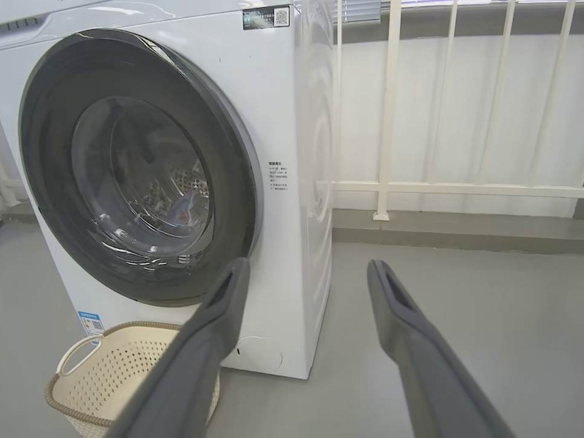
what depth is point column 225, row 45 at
41.2 centimeters
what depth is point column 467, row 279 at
95.3 centimeters
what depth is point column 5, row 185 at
148.1 centimeters
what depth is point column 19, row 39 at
48.6 centimeters
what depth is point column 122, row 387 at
63.8 centimeters
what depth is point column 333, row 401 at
58.8 centimeters
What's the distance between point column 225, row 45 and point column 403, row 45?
88.3 centimeters
